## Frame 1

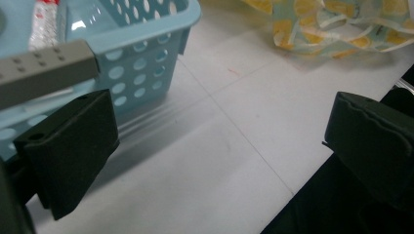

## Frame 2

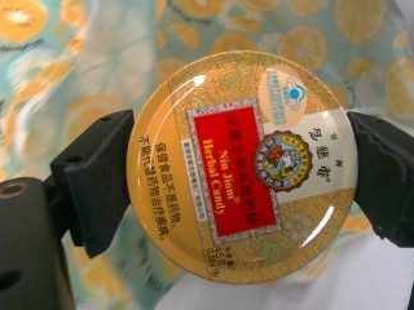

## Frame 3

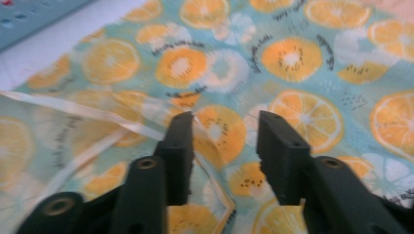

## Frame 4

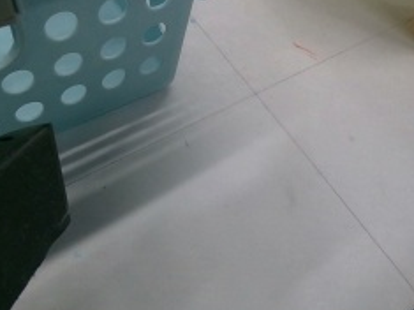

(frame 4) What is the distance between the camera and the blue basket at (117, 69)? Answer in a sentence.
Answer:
The depth of the blue basket at (117, 69) is 5.3 inches.
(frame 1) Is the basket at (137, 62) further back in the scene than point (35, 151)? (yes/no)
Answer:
Yes.
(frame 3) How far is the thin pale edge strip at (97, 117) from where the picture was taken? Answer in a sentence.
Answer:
Along the camera's viewing axis, the thin pale edge strip at (97, 117) is 6.8 inches out.
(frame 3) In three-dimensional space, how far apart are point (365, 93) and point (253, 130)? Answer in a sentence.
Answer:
Taking depth into account, point (365, 93) and point (253, 130) are 3.4 inches apart.
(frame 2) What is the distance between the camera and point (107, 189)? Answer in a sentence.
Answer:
From the look of it, point (107, 189) is 2.9 inches from the camera.
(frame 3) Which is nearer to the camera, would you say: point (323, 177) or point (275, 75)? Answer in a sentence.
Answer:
In the comparison between point (323, 177) and point (275, 75), the closer to the camera is point (323, 177).
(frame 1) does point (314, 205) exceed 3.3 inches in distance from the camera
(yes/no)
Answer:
Yes.
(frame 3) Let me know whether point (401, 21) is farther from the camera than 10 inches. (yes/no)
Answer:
No.
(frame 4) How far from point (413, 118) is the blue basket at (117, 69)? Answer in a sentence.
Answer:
The blue basket at (117, 69) and point (413, 118) sit about 5.6 inches from each other.
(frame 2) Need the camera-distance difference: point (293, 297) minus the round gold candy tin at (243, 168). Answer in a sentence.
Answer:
Along the optical axis, point (293, 297) is offset behind the round gold candy tin at (243, 168) by 5.3 inches.
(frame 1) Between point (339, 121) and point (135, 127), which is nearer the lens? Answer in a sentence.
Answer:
Of point (339, 121) and point (135, 127), the one nearer the lens is point (339, 121).
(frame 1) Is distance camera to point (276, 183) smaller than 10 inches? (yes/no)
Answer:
Yes.
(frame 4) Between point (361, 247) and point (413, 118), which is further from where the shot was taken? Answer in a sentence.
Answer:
As for point (413, 118) and point (361, 247), the farther away is point (413, 118).
